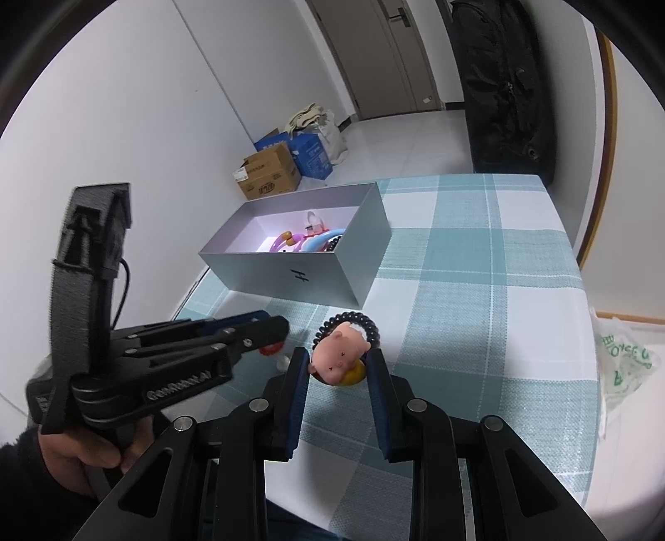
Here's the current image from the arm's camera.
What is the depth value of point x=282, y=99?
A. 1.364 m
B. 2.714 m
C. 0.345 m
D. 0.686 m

A.

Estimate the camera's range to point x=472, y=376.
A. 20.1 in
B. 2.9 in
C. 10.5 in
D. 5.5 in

D.

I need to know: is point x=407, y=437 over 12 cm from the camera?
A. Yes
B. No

B.

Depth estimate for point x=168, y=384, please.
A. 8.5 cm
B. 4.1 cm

A.

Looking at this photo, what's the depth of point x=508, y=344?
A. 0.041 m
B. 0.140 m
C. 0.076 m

B.

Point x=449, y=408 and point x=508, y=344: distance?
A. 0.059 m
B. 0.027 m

A.

